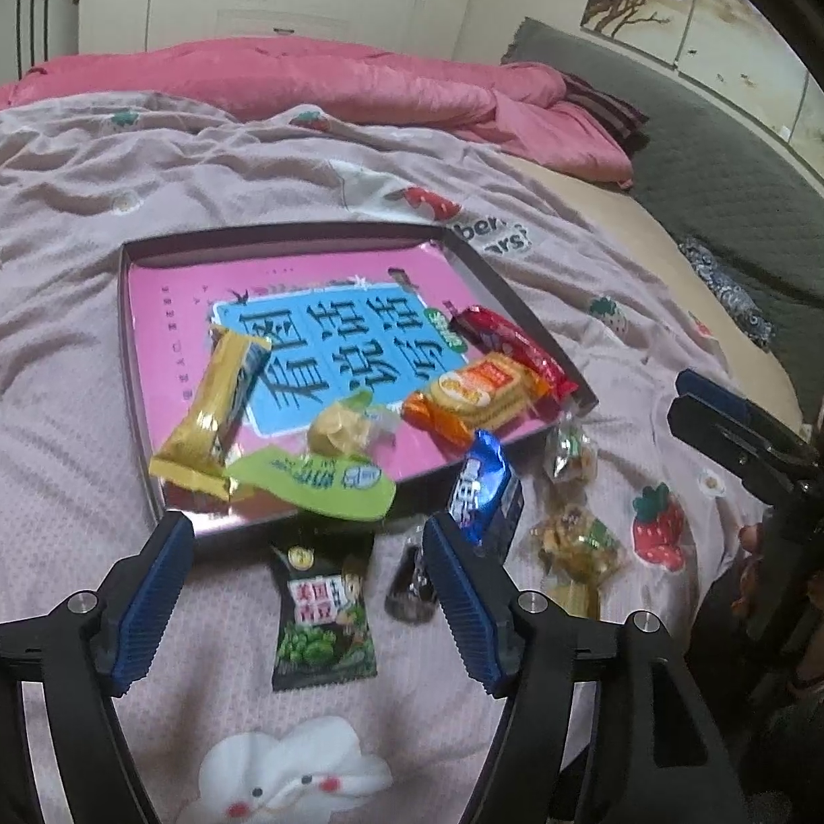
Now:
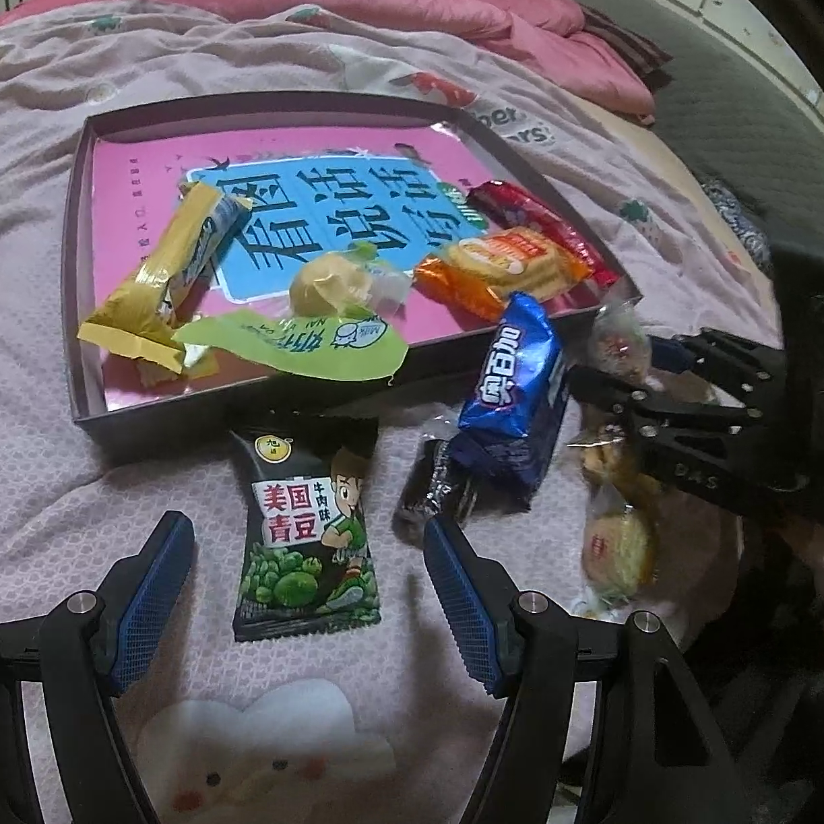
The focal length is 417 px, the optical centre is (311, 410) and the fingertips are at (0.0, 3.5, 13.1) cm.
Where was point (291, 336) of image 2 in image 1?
[310, 472]
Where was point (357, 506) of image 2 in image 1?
[360, 595]
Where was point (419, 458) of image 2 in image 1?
[404, 559]
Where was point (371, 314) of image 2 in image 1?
[370, 460]
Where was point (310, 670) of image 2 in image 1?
[328, 710]
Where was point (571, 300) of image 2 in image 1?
[535, 411]
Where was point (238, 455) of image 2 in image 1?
[274, 563]
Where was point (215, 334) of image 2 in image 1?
[253, 471]
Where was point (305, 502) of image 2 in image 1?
[324, 594]
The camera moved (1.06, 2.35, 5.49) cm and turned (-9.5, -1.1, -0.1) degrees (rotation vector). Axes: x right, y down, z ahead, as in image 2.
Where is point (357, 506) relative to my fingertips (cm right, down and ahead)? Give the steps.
Match in image 1: (360, 595)
Lens distortion: too large to triangulate
Depth by eye ≈ 13.1 cm
Right of the camera = (x - centre x) × depth / focal length = (357 - 311) × 13.1 / 417 = 1.4 cm
Down from the camera = (y - centre y) × depth / focal length = (506 - 410) × 13.1 / 417 = 3.0 cm
From the fingertips = (right, down, depth) - fingertips = (1.4, 3.0, 13.1) - (0.0, 3.5, 13.1) = (1.4, -0.5, 0.0) cm
Between the fingers? yes
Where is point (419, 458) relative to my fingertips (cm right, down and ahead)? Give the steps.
Match in image 1: (404, 559)
Lens distortion: too large to triangulate
Depth by eye ≈ 14.6 cm
Right of the camera = (x - centre x) × depth / focal length = (419 - 311) × 14.6 / 417 = 3.8 cm
Down from the camera = (y - centre y) × depth / focal length = (458 - 410) × 14.6 / 417 = 1.7 cm
From the fingertips = (right, down, depth) - fingertips = (3.8, 1.7, 14.6) - (0.0, 3.5, 13.1) = (3.8, -1.8, 1.5) cm
Between the fingers? no
